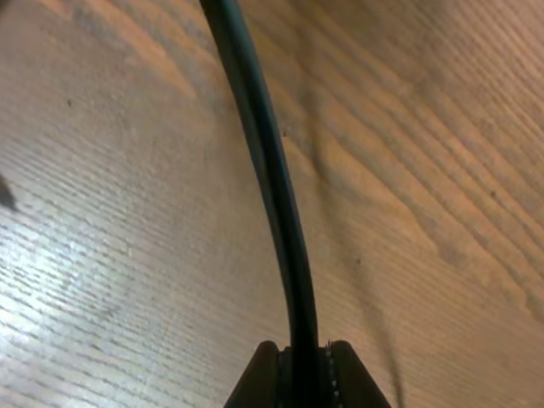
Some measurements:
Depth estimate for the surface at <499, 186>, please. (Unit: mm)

254 mm

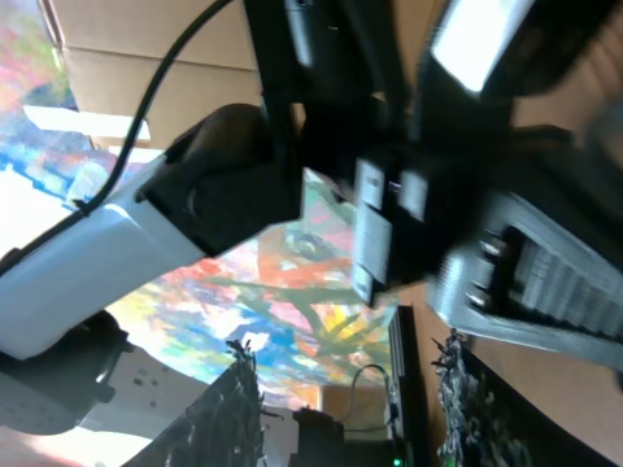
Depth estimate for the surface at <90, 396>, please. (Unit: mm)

341 mm

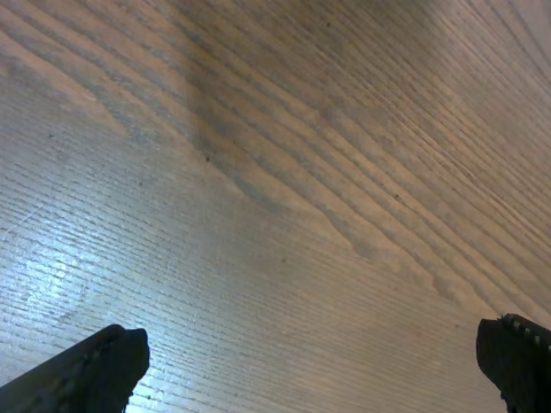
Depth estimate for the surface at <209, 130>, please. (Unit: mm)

222 mm

